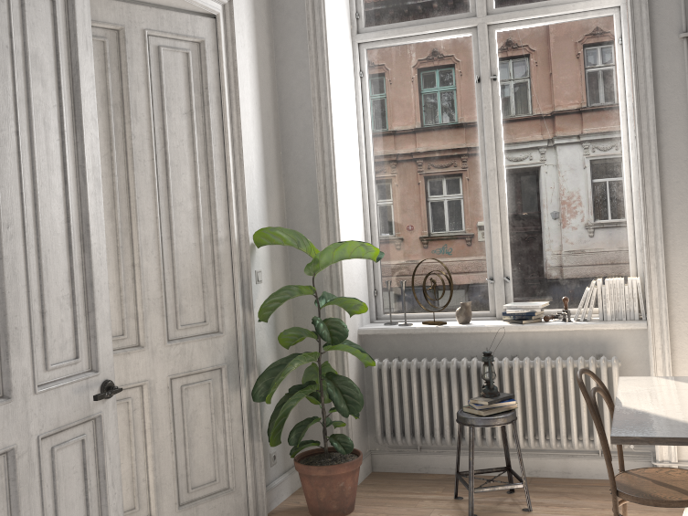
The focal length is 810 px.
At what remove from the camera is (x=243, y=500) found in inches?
179

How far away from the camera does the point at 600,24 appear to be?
4909 millimetres

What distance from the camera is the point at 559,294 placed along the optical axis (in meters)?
5.10

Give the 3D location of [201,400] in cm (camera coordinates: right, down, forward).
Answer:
(-76, 76, 438)

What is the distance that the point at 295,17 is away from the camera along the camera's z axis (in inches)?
200

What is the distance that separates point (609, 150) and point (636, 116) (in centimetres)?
56

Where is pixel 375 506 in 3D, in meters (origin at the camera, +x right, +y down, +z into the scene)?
(0.18, 1.42, 4.67)

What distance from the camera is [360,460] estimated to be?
4.58 metres

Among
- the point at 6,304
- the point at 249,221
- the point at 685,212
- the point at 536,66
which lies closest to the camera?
the point at 6,304

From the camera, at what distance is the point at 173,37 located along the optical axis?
4277 millimetres

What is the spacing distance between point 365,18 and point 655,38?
1.95 metres

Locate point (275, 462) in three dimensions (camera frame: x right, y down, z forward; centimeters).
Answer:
(-40, 121, 487)

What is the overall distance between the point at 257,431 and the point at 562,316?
6.40 feet

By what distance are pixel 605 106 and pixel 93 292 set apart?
3.24 meters

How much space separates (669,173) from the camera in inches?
171

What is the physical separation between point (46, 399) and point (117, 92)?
1634 millimetres

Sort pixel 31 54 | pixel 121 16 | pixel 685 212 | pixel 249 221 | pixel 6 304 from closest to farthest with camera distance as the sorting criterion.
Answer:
pixel 6 304 → pixel 31 54 → pixel 121 16 → pixel 685 212 → pixel 249 221

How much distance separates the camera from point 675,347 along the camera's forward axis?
4398 millimetres

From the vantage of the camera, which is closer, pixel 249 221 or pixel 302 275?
pixel 249 221

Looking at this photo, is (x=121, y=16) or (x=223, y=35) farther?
(x=223, y=35)

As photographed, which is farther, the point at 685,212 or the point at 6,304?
the point at 685,212

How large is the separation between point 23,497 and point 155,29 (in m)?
2.37

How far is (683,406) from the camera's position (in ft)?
10.7
